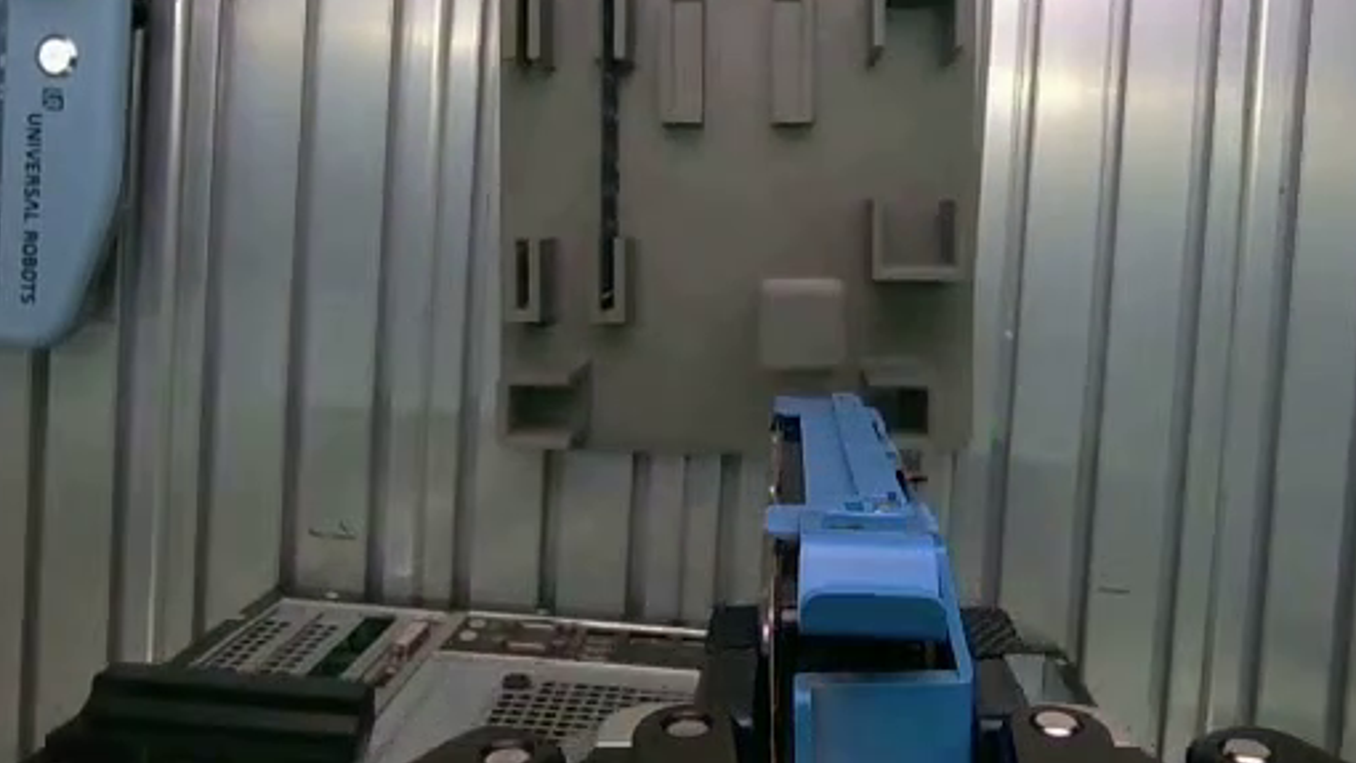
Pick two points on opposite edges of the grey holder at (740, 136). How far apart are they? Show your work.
Physical span ≈ 20.6 cm
Opposite edges: (503, 204), (974, 204)
Span in pixels = 974 - 503 = 471 px
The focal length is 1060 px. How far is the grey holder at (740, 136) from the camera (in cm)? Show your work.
Distance = focal length · physical span / span in pixels = 1060 · 20.6 / 471 = 46.4 cm
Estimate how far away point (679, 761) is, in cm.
10.7
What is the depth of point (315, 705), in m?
0.338
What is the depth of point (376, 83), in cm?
47.2
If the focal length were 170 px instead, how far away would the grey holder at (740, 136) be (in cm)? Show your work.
Distance = focal length · physical span / span in pixels = 170 · 20.6 / 471 = 7.4 cm
